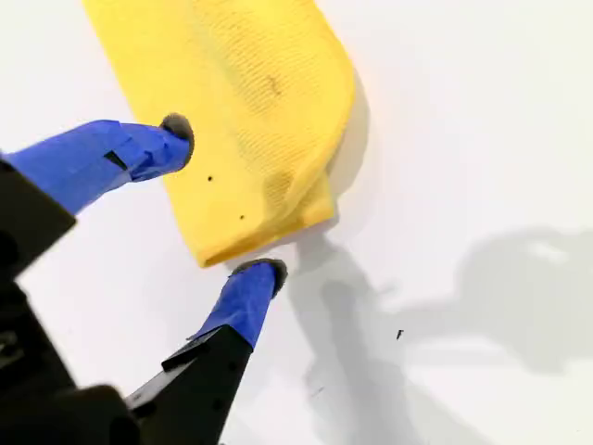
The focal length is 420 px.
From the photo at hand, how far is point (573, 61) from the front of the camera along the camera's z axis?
16.2cm

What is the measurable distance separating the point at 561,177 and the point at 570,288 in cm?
4.8

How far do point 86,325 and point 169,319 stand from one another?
0.08 meters

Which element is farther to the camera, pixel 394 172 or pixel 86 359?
pixel 86 359

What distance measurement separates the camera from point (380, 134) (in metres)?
0.20

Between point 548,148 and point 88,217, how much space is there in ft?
0.90

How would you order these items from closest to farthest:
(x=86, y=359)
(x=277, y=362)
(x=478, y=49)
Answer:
(x=478, y=49) → (x=277, y=362) → (x=86, y=359)

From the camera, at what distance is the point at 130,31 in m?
0.23

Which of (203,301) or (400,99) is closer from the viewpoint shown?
(400,99)

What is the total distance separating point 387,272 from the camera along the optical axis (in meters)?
0.21

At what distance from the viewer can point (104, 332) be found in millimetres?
309

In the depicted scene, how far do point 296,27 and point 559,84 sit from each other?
0.357ft

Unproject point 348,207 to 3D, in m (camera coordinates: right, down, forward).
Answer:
(0.025, -0.007, 0.211)

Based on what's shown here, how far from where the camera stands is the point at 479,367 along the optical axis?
20.1 cm

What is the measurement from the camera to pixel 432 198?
0.19 m

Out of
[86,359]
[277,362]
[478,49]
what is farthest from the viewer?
[86,359]

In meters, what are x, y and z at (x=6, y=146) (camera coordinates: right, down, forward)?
(-0.215, -0.055, 0.307)

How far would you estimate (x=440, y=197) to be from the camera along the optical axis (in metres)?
0.19

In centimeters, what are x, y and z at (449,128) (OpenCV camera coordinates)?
(6.6, -4.1, 18.5)

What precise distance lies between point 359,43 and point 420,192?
0.07 meters

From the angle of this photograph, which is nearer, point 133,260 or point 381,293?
point 381,293

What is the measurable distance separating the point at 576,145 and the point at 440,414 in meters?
0.14

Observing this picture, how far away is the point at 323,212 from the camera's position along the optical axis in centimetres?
20.6
